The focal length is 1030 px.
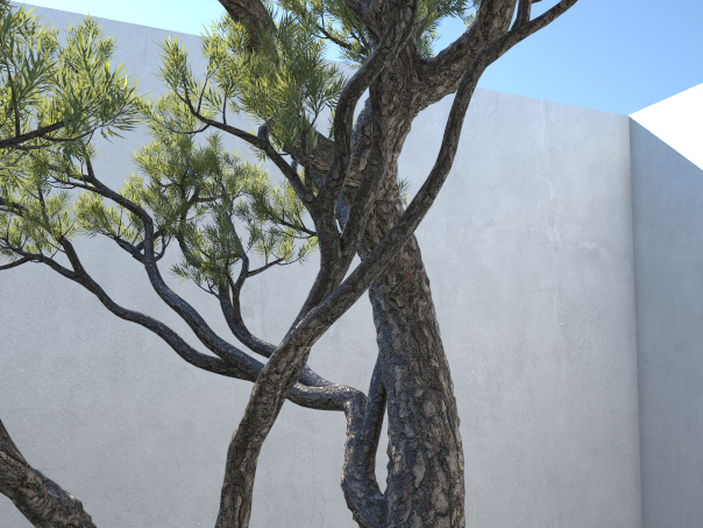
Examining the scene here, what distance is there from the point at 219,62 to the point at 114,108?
56cm

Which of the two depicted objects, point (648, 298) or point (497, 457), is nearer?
point (497, 457)

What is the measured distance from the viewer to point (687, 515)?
17.7 feet

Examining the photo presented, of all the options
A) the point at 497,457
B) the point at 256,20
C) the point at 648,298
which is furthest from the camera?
the point at 648,298

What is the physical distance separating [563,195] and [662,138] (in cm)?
65

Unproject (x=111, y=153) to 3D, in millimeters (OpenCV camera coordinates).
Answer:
(-1058, -479, 4722)

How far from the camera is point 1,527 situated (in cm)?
423

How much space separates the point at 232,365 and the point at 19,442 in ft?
8.12

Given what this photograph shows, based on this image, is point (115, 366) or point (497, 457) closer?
point (115, 366)

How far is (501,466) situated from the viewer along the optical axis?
5.35 m

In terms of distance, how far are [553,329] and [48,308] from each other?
2678mm

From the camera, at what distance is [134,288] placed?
4655mm

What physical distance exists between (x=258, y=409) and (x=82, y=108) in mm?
684

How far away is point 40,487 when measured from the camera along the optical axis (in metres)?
1.33

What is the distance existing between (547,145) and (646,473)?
6.37 ft

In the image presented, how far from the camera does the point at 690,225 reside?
560 centimetres

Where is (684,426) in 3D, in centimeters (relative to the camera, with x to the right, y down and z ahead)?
(182, 87, 548)

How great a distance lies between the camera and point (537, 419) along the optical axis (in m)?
5.50

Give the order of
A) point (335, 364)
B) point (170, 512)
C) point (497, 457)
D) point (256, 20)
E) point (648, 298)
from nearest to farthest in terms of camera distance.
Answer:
point (256, 20) < point (170, 512) < point (335, 364) < point (497, 457) < point (648, 298)

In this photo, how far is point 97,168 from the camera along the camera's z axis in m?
4.68

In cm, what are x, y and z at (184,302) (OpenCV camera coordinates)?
(-35, 8, 221)

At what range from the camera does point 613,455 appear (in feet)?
18.7
